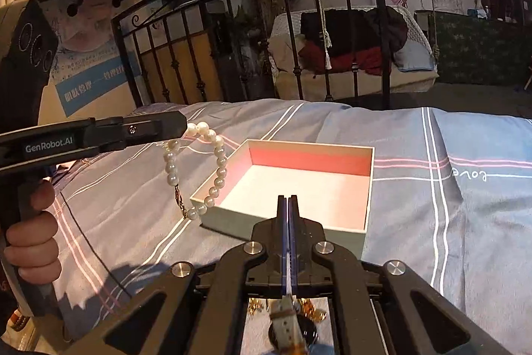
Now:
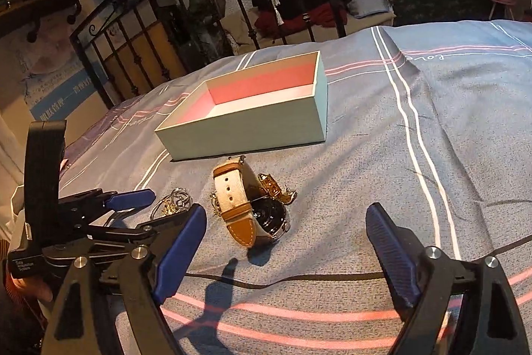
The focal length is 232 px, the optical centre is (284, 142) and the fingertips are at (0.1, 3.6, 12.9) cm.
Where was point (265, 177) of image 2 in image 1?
[305, 300]
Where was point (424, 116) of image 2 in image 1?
[453, 255]
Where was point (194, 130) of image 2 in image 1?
[231, 215]
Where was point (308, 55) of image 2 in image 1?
[363, 148]
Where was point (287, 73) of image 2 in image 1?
[337, 160]
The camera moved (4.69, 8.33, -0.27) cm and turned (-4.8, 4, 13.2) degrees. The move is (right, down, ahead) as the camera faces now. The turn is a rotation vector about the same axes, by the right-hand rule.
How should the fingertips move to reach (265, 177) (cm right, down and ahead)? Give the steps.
Same point in image 1: (305, 300)
Lens distortion: too large to triangulate
Estimated depth ≈ 17.0 cm
Right of the camera = (x − centre x) × depth ÷ focal length = (265 − 284) × 17.0 ÷ 232 = -1.4 cm
Down from the camera = (y − centre y) × depth ÷ focal length = (177 − 142) × 17.0 ÷ 232 = 2.6 cm
From the fingertips = (right, down, depth) − fingertips = (-1.4, 2.6, 17.0) − (0.1, 3.6, 12.9) = (-1.5, -1.0, 4.1) cm
If I closed now, would that point be between the fingertips? no
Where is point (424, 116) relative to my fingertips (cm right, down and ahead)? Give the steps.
Same point in image 1: (453, 255)
Lens distortion: too large to triangulate
Estimated depth ≈ 18.9 cm
Right of the camera ≈ 13.3 cm
Down from the camera ≈ -2.4 cm
From the fingertips = (right, down, depth) − fingertips = (13.3, -2.4, 18.9) − (0.1, 3.6, 12.9) = (13.2, -6.0, 6.0) cm
If I closed now, would that point be between the fingertips? no
